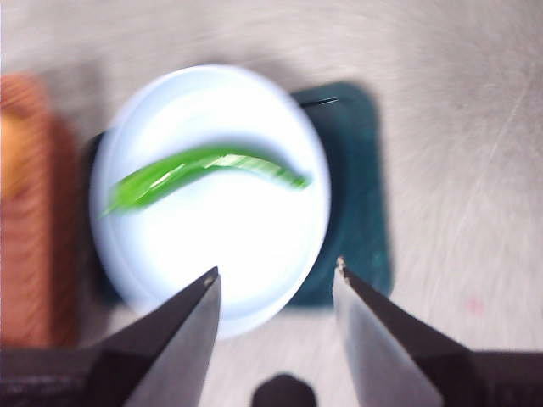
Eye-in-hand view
Comparing how far the plate at (279, 281) and the surface at (489, 325) are from the camera, the nearer is the surface at (489, 325).
The distance from the camera to the surface at (527, 190) is 0.224 meters.
Measured in 3D, the distance from the surface at (527, 190) to the plate at (279, 281) is 0.165 meters.
The estimated depth of the surface at (197, 164) from the camera is 0.281 meters.
